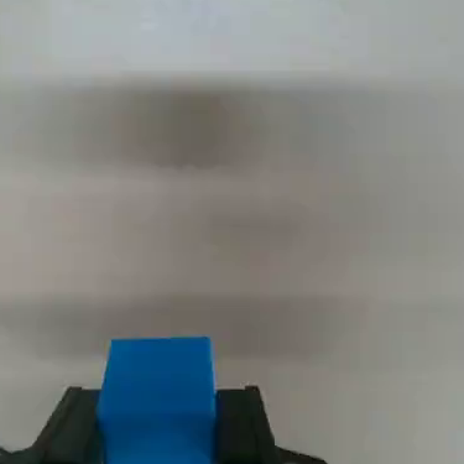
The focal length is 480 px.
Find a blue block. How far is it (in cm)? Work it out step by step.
Location: (156, 406)
Endpoints: (98, 413), (214, 413)
Size in the image = 214 - 98 = 116 px
True size ≈ 3.0 cm
Distance = focal length · true size / size in the image = 480 · 3.0 / 116 = 12.4 cm
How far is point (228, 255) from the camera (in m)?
0.215
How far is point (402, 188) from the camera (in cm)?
20.2
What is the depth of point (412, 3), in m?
0.175
